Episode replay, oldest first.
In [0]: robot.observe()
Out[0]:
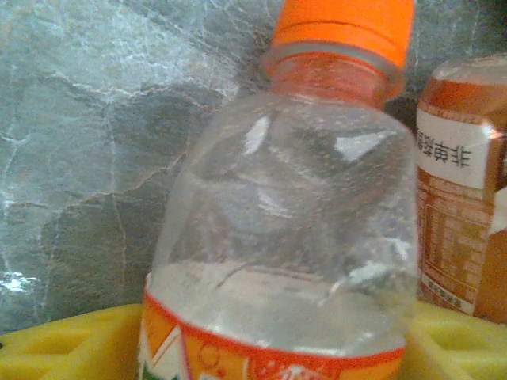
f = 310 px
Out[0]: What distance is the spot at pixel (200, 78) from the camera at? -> 8.3 centimeters.
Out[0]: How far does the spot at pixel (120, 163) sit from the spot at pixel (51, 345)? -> 4.6 centimeters.
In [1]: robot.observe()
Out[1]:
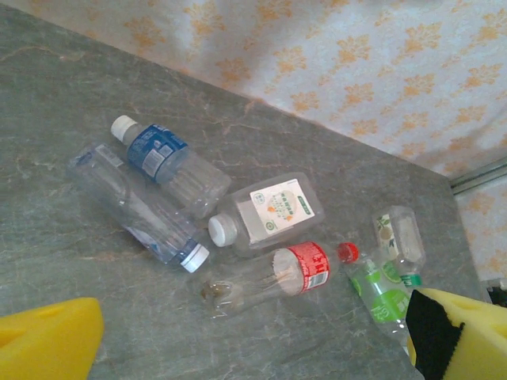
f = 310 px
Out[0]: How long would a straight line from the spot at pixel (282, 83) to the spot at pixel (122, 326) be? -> 7.1 centimeters.
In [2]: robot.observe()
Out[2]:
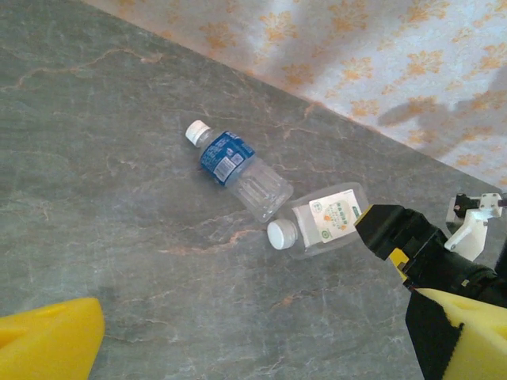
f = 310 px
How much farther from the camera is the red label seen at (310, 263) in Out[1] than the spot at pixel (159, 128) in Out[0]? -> 31.0 centimeters.
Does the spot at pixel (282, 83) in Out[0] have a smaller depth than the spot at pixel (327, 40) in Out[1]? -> Yes.
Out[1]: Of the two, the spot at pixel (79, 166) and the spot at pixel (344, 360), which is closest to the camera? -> The spot at pixel (79, 166).
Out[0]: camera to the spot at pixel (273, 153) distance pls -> 6.9 centimeters.
